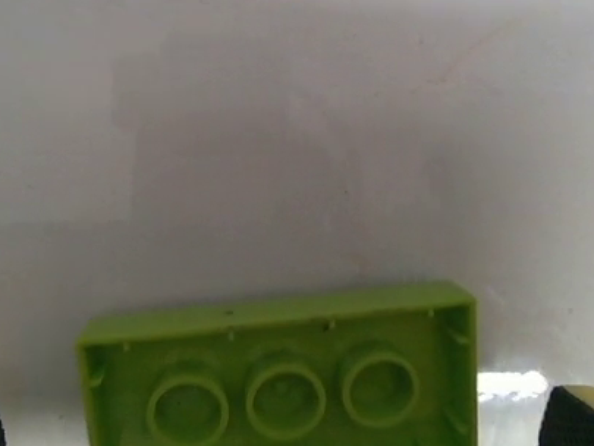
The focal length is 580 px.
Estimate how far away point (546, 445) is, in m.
0.09
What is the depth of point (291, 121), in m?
0.10
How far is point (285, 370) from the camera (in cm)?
9.3
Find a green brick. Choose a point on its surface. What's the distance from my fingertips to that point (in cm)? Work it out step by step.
Where the fingertips would meet: pixel (267, 416), depth ≈ 9.4 cm
Green brick: pixel (219, 404), depth ≈ 9.4 cm
Forward = object depth - fingertip depth = 9.4 - 9.4 = 0.0 cm
Right of the fingertips ≈ -0.8 cm
Down from the fingertips ≈ -0.2 cm
Distance = √(forward² + right² + down²) = √(0.0² + (-0.8)² + (-0.2)²) = 0.8 cm
